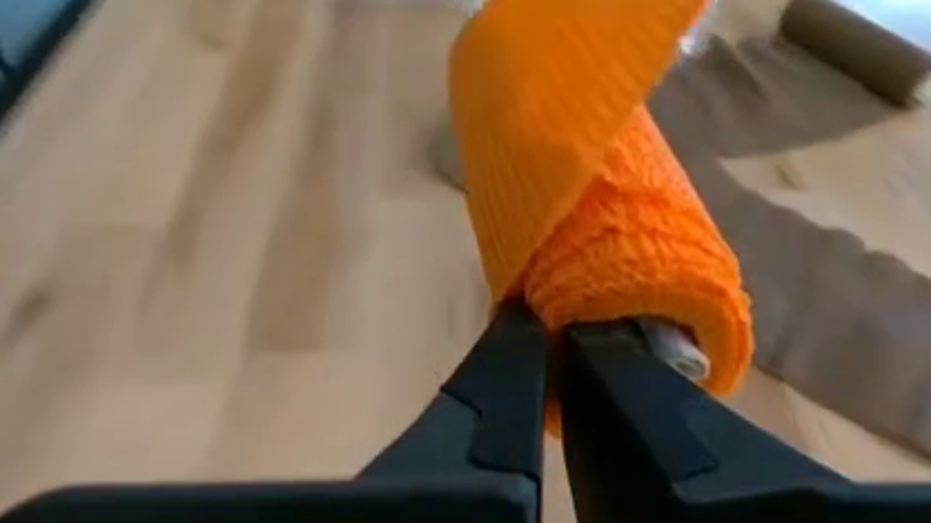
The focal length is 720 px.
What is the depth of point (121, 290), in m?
0.281
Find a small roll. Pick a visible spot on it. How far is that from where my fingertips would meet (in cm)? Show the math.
Where the fingertips would meet: pixel (554, 329), depth ~ 10.9 cm
Small roll: pixel (880, 58), depth ~ 42.7 cm
Ahead = object depth - fingertip depth = 42.7 - 10.9 = 31.8 cm
Right of the fingertips ~ 22.5 cm
Down from the fingertips ~ -10.7 cm
Straight-line distance = sqrt(ahead**2 + right**2 + down**2) = sqrt(31.8**2 + 22.5**2 + (-10.7)**2) = 40.4 cm
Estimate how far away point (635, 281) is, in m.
0.095
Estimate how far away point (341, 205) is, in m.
0.327
